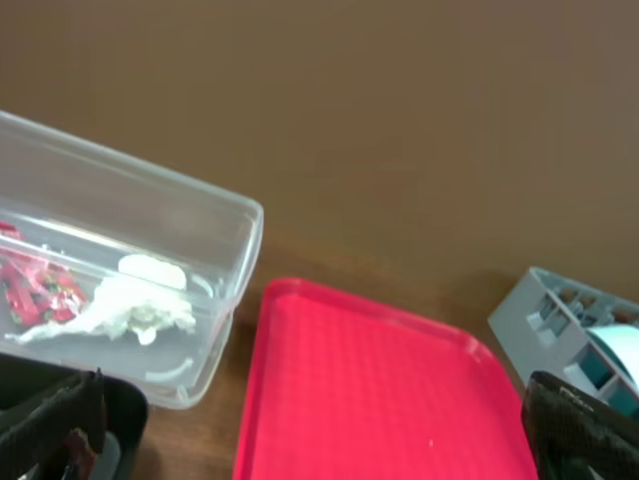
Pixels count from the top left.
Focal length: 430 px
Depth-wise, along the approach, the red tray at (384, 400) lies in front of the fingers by 0.232 m.
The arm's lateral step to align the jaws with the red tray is 0.063 m right.
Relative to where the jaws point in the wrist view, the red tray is 0.245 m down.
